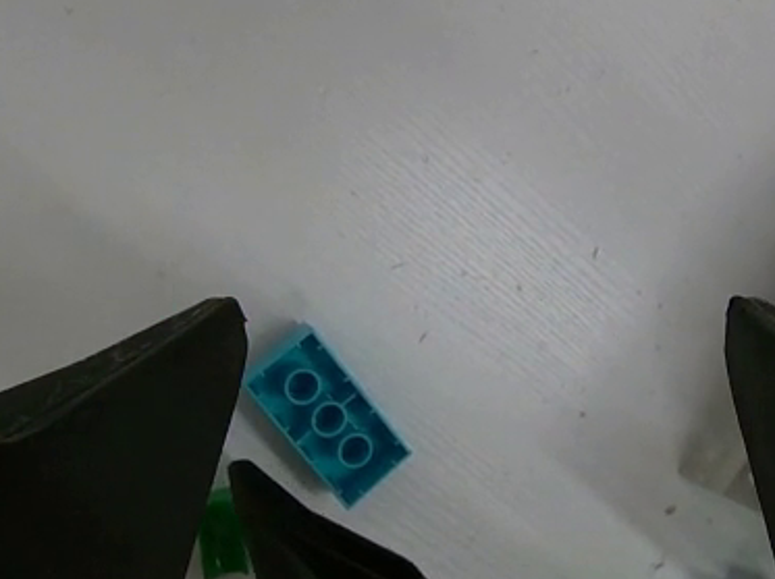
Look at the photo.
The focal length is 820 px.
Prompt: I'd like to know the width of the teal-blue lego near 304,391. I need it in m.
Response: 0.030 meters

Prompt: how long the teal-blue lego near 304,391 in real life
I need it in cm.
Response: 6.5 centimeters

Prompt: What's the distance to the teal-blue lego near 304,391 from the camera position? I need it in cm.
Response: 29.8 centimeters

